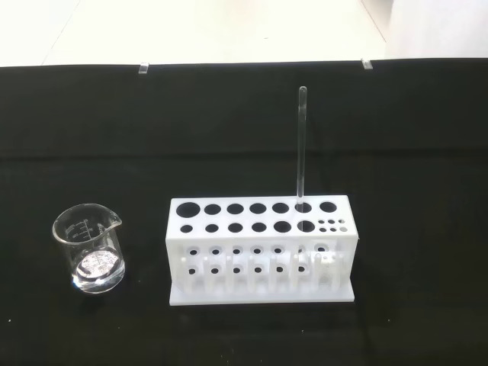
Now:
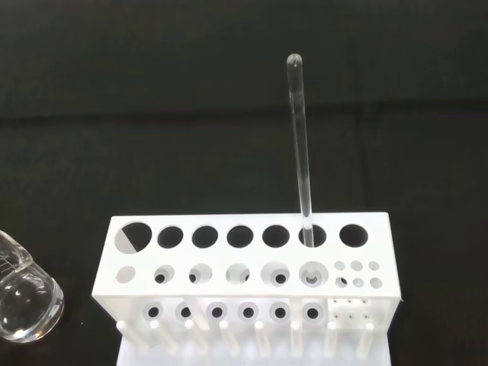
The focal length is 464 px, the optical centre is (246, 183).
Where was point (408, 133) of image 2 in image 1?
[355, 168]
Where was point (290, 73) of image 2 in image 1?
[300, 95]
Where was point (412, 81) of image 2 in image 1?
[355, 138]
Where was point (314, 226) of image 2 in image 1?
[304, 203]
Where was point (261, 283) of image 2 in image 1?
[275, 231]
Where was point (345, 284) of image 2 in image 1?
[325, 230]
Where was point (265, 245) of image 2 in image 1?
[274, 212]
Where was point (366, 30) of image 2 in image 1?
[323, 108]
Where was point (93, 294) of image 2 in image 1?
[166, 239]
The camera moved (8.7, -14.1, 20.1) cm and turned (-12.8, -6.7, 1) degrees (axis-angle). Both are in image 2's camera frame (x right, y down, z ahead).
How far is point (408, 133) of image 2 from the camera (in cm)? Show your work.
In image 1: (355, 168)
Lens distortion: small
Corrected for the turn = (355, 168) rotated by (12.8, 6.7, -1) degrees = (418, 56)
Shift in y = 56 - 133 = -77 px
Pixels from centre = 56 - 183 = -127 px
Depth = (focal length * move down - pixels from centre * move ahead) / shift = (464 * (-14.1) - (-127) * 20.1) / (-77) = (-6542.4 - (-2552.7)) / (-77) = -3989.7 / (-77) = 51.8 cm
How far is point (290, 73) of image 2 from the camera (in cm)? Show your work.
In image 1: (300, 95)
Lens distortion: small
Corrected for the turn = (300, 95) rotated by (12.8, 6.7, -1) degrees = (360, -24)
Shift in y = -24 - 73 = -97 px
Pixels from centre = -24 - 183 = -207 px
Depth = (focal length * move down - pixels from centre * move ahead) / shift = (464 * (-14.1) - (-207) * 20.1) / (-97) = (-6542.4 - (-4160.7)) / (-97) = -2381.7 / (-97) = 24.6 cm
